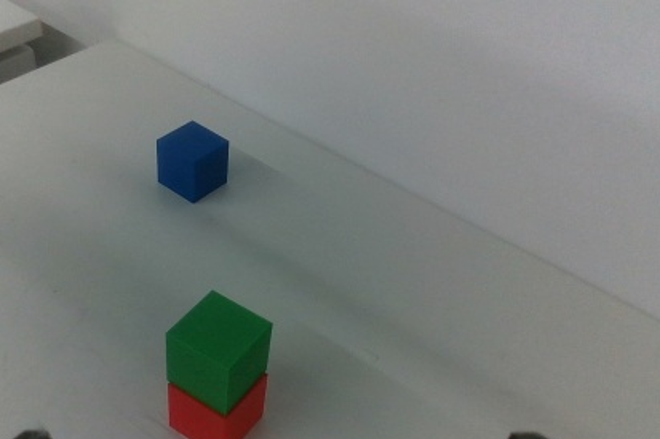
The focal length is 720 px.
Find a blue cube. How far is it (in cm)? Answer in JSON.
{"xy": [192, 150], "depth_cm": 68.5}
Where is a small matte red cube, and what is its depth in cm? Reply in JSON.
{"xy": [218, 431], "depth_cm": 49.1}
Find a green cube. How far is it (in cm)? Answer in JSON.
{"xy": [218, 340], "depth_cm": 45.7}
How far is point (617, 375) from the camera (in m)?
0.59
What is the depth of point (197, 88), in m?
0.86
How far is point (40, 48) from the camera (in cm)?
105.1
